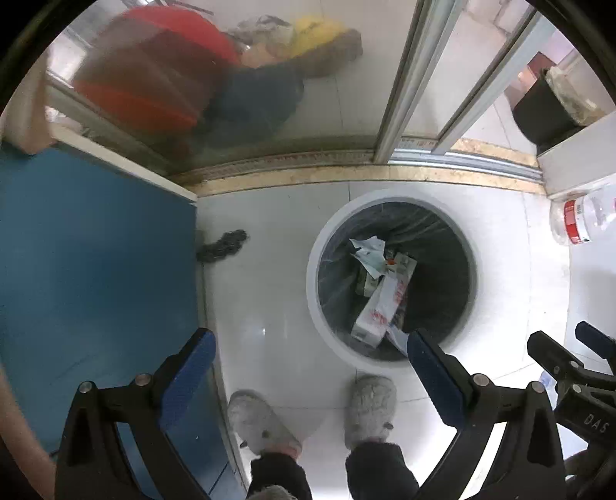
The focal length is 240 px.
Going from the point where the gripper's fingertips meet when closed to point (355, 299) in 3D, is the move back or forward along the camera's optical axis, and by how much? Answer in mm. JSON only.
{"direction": "forward", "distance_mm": 247}

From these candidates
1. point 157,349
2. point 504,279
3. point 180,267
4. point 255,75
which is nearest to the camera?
point 255,75

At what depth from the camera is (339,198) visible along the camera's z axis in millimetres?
551

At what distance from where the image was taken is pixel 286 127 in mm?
410

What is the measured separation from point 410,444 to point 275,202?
81.9 cm

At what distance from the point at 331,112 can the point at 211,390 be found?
654 mm

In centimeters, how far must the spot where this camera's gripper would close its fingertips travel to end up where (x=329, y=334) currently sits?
17.5

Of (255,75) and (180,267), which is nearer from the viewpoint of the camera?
(255,75)

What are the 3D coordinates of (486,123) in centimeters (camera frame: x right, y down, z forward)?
(58.4, -45.2, 51.3)

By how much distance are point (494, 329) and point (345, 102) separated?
0.69m

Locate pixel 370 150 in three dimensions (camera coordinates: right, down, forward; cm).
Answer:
(14.5, -25.8, 50.1)

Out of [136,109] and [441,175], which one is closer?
[136,109]

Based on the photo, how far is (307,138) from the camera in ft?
1.50

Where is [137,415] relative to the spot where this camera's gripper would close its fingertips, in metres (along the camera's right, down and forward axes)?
(-0.055, 0.015, -0.083)

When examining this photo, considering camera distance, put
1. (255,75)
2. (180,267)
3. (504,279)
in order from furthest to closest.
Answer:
(504,279)
(180,267)
(255,75)

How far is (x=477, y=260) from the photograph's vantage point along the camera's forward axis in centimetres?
26.3

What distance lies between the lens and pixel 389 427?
0.45m

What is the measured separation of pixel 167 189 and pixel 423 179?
585mm

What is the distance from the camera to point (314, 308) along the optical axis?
299 millimetres

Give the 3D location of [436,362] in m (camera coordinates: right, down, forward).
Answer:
(0.051, 0.041, 0.078)

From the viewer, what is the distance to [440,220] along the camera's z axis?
0.29 meters

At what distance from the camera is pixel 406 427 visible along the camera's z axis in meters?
0.52

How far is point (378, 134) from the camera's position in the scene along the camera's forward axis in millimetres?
428

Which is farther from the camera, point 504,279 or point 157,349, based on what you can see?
point 504,279

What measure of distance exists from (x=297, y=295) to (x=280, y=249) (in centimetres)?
11.9

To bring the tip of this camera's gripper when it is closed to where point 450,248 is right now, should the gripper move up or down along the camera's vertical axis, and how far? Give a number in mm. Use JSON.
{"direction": "up", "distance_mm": 52}

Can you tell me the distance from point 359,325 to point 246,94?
39.7 cm
